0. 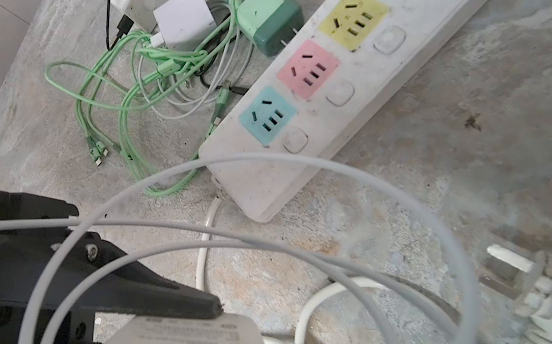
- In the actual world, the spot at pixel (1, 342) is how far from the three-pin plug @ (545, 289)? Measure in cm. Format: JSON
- {"answer_cm": 24.4}
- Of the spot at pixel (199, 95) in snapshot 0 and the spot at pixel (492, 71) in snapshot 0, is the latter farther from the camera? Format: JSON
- {"answer": false}
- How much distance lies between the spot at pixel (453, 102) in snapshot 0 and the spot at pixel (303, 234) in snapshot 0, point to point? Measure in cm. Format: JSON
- {"answer_cm": 12.7}
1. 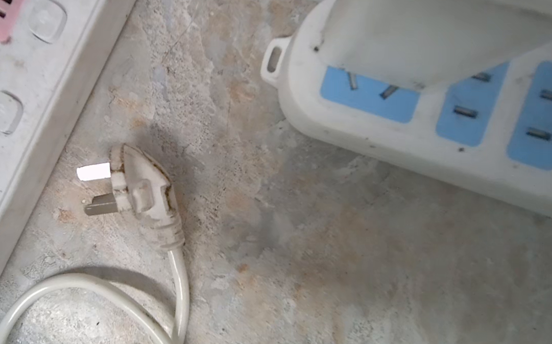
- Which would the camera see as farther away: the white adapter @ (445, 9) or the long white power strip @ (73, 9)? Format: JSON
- {"answer": "long white power strip"}
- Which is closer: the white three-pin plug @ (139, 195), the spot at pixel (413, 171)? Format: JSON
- {"answer": "white three-pin plug @ (139, 195)"}
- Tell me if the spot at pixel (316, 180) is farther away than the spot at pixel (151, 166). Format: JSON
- {"answer": true}
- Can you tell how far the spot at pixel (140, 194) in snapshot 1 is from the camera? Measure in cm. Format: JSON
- {"answer_cm": 13.6}
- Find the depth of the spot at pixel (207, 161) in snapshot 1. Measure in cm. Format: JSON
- {"answer_cm": 16.5}
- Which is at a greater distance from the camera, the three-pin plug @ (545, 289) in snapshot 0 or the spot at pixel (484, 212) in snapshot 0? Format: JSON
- {"answer": "spot at pixel (484, 212) in snapshot 0"}
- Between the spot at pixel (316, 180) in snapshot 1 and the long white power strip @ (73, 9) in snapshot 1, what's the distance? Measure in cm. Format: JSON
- {"answer_cm": 13.0}
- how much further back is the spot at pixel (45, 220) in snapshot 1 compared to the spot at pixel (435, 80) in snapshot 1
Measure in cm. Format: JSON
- {"answer_cm": 2.0}
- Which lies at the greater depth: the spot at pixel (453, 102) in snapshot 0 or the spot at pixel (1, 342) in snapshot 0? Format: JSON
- {"answer": "spot at pixel (453, 102) in snapshot 0"}
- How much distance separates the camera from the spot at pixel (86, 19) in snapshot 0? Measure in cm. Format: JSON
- {"answer_cm": 43.2}
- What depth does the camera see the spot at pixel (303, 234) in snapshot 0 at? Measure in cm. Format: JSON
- {"answer_cm": 27.9}
